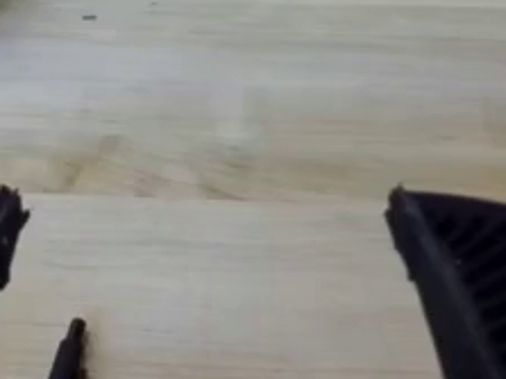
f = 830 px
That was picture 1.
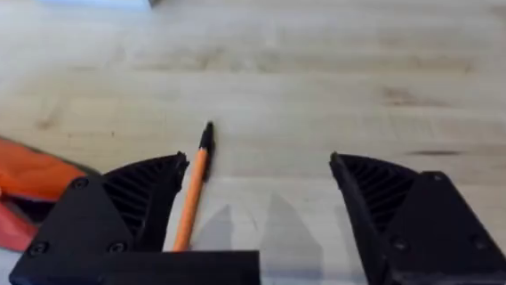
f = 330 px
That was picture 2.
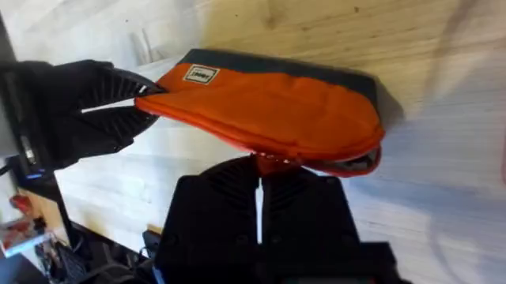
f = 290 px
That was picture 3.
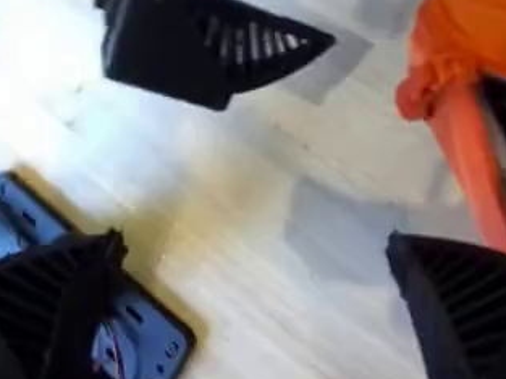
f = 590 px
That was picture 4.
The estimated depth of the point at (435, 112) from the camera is twenty-three centimetres.
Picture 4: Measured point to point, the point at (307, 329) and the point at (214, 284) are seven centimetres apart.
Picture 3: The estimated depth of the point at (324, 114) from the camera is twenty centimetres.
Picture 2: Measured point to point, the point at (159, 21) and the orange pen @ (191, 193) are twenty-six centimetres apart.
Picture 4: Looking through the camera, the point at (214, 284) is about thirty-nine centimetres away.
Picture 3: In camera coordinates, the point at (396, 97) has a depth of twenty-two centimetres.
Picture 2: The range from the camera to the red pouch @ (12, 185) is twenty-three centimetres.
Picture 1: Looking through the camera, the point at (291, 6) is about fifty-four centimetres away.
